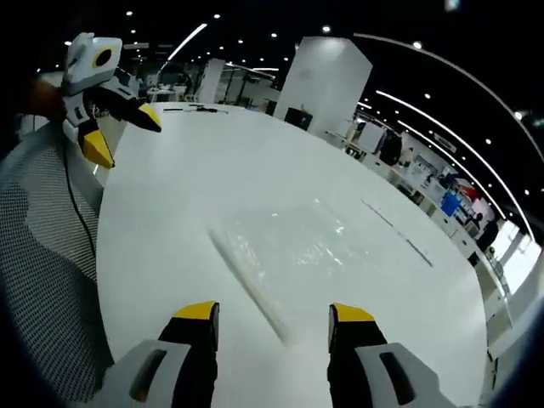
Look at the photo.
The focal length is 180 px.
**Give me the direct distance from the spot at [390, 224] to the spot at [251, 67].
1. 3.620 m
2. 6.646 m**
2

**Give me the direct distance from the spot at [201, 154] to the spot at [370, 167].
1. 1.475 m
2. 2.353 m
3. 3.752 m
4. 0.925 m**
2

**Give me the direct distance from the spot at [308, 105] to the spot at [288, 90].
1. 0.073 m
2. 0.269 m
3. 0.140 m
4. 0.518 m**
4

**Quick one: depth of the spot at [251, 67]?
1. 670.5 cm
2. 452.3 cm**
2

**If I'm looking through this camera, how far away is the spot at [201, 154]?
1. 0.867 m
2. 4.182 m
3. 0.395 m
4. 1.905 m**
3

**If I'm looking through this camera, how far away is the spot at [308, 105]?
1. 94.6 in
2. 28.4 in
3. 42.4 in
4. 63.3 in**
1

